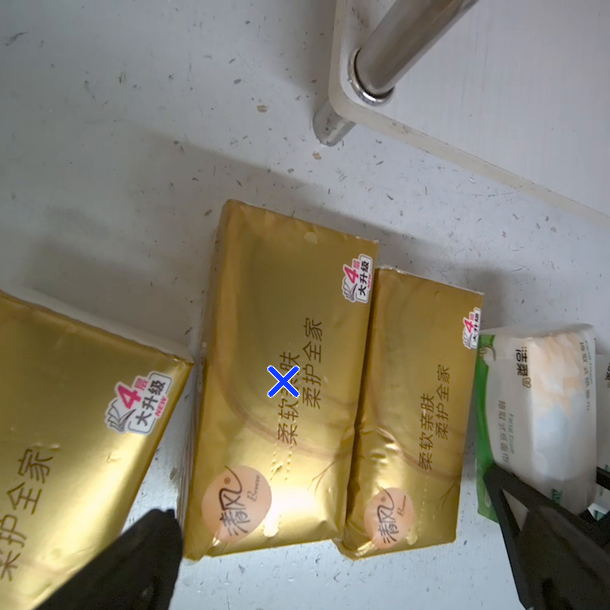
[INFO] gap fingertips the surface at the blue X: 3.4 inches
